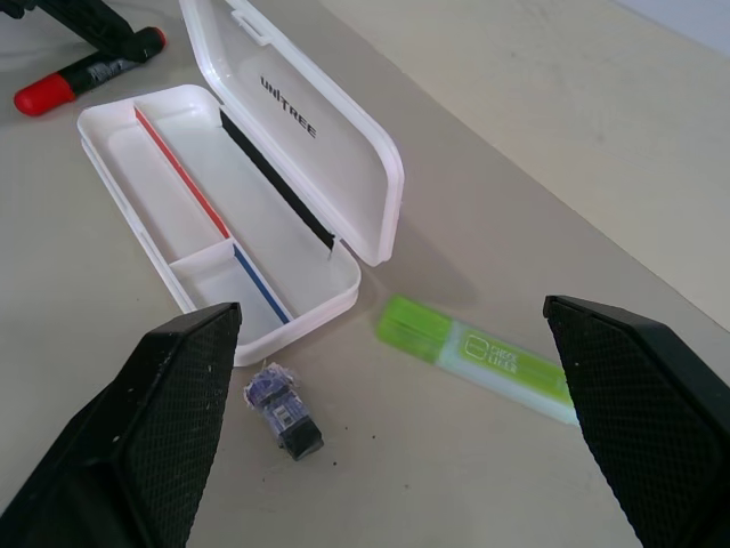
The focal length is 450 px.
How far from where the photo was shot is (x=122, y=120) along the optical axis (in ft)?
0.884

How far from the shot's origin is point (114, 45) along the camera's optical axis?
0.293 m

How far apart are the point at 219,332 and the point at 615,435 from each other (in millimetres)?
74

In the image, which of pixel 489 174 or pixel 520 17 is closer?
pixel 489 174

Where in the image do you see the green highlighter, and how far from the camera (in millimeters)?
(479, 357), 210 millimeters

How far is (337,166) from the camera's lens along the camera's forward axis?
200 mm

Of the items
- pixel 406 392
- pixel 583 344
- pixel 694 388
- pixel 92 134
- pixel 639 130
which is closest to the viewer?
pixel 694 388

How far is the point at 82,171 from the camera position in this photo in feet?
0.825

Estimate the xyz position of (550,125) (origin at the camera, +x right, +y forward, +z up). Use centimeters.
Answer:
(15.6, 36.7, 12.3)

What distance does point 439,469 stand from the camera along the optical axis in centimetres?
18.9

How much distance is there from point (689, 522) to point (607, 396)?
0.073ft

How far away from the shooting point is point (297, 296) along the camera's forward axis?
226 mm

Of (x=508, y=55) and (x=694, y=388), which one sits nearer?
(x=694, y=388)

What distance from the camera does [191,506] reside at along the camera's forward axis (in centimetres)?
7.2

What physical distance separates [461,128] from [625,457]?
0.300 meters

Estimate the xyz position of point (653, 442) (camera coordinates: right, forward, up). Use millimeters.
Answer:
(44, 67, -25)

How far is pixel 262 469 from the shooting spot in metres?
0.177

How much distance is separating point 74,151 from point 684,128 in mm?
445
